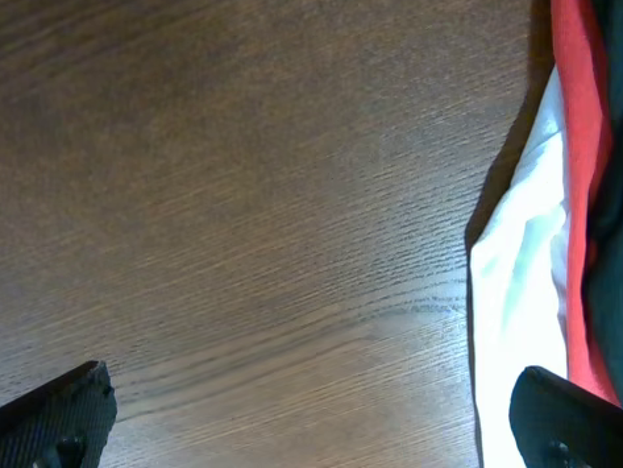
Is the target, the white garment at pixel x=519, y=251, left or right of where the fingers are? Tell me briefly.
Right, as far as I can tell.

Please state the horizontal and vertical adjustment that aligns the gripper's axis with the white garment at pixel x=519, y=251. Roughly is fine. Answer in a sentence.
Move 103 millimetres to the right and 27 millimetres down.

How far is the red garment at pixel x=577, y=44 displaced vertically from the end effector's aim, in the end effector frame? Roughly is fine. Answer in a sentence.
That's 68 millimetres up, gripper frame.

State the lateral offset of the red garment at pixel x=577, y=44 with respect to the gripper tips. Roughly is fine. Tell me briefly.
Approximately 108 millimetres to the right.

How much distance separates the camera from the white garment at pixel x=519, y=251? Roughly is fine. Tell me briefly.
About 212 millimetres from the camera.

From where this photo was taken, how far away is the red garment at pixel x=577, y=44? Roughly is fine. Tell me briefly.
About 173 millimetres.

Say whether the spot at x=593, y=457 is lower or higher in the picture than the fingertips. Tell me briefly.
In the picture, the spot at x=593, y=457 appears lower than the fingertips.

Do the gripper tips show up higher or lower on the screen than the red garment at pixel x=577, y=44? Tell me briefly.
The gripper tips are lower in the image.

